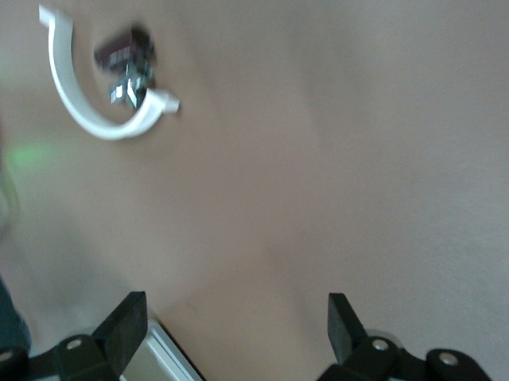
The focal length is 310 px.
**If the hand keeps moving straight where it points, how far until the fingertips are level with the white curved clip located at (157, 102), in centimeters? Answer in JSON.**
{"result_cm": 16.7}

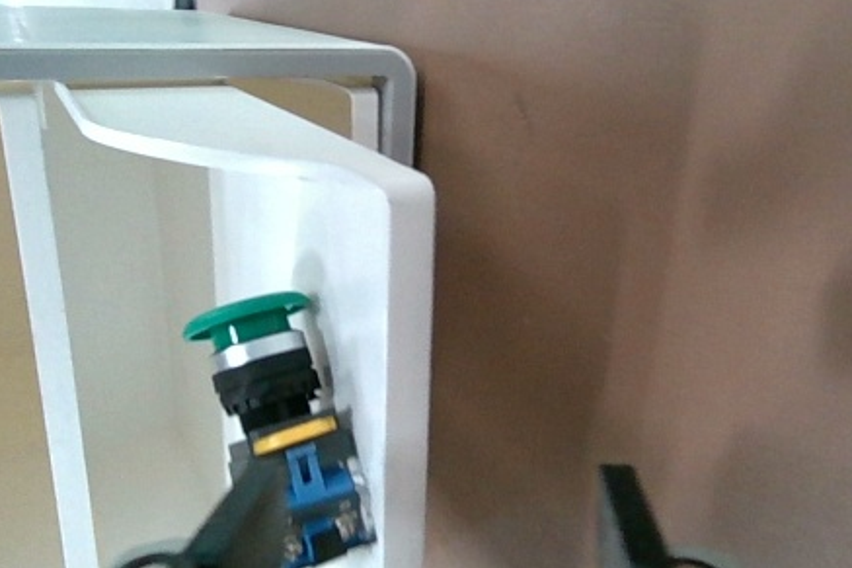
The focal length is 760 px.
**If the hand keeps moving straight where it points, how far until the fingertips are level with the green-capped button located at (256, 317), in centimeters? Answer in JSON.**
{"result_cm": 6.7}

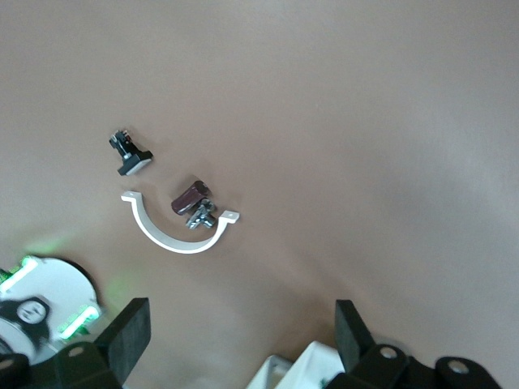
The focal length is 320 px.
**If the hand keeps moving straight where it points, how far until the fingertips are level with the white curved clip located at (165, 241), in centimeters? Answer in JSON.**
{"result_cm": 38.6}

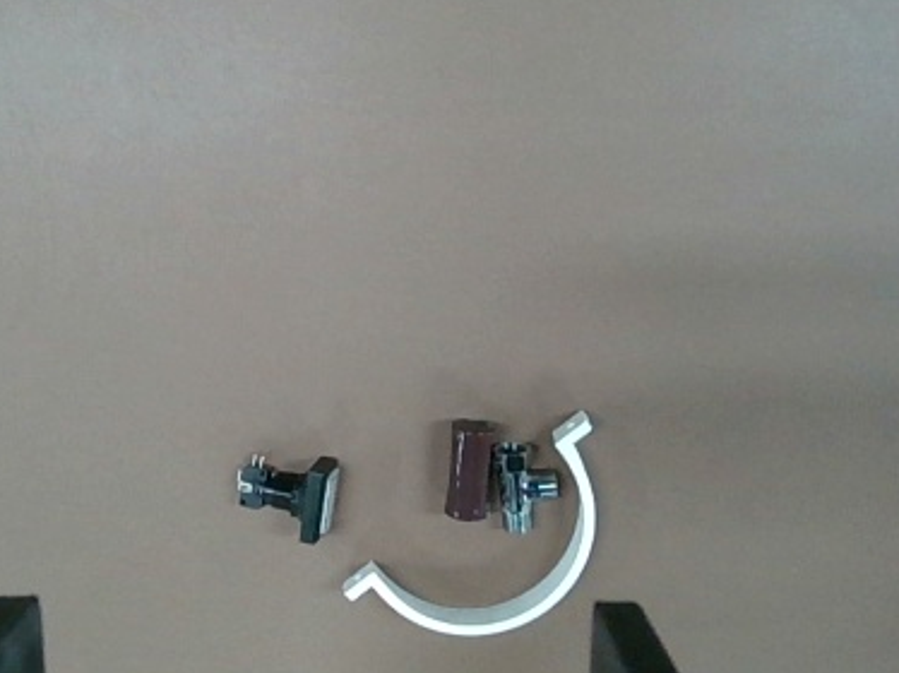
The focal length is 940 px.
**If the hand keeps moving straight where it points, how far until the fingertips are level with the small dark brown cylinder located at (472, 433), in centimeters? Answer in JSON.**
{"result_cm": 42.9}

